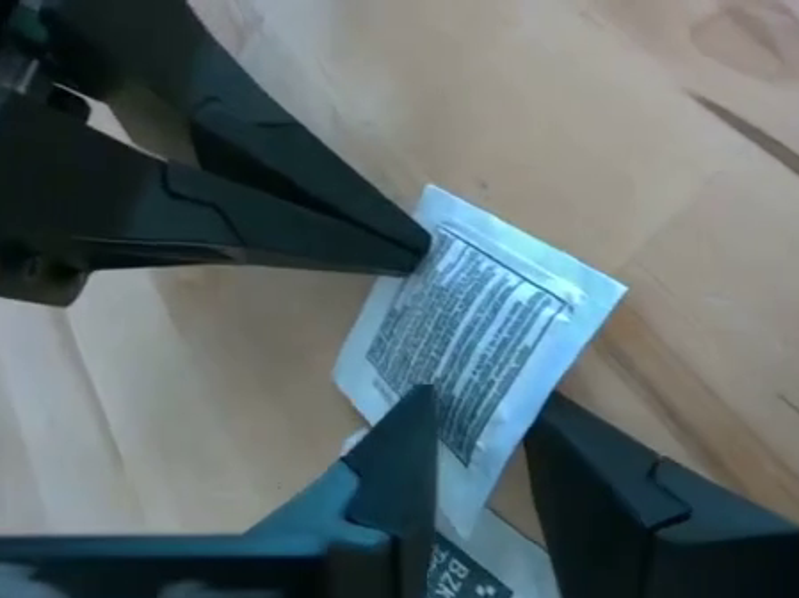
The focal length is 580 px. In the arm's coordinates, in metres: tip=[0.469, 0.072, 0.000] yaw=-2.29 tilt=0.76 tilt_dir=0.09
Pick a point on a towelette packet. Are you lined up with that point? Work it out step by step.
Towelette packet: at (468, 330)
Where the gripper would land if lowered vertically: (495, 415)
Offset right in the image ≈ -0.005 m
Offset up in the image ≈ 0.017 m
Image right, in the arm's axes = (cos(yaw), sin(yaw)) = (cos(-2.29), sin(-2.29)) = (-0.659, -0.752)
Image up, in the arm's axes = (-sin(yaw), cos(yaw)) = (0.752, -0.659)
Move = offset right · image right + offset up · image up = -0.005 · (-0.659, -0.752) + 0.017 · (0.752, -0.659) = (0.016, -0.007) m
Goal = tip + move = (0.469, 0.072) + (0.016, -0.007) = (0.485, 0.065) m
Length of the move = √(0.016² + (-0.007)²) = 0.017 m
Lined up (within 0.02 m)? 0.017 < 0.02, so yes
